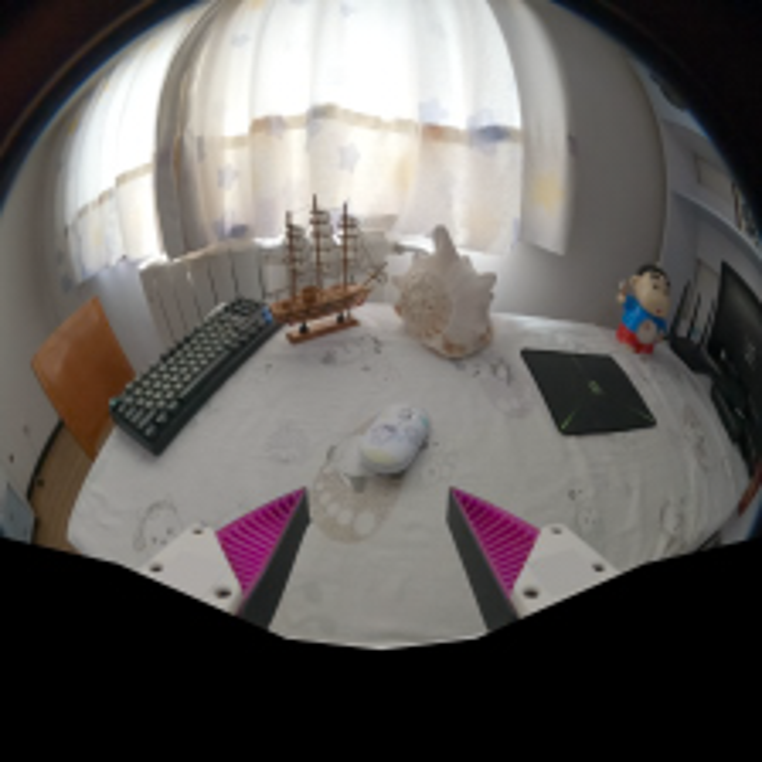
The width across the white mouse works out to 5.9 cm.
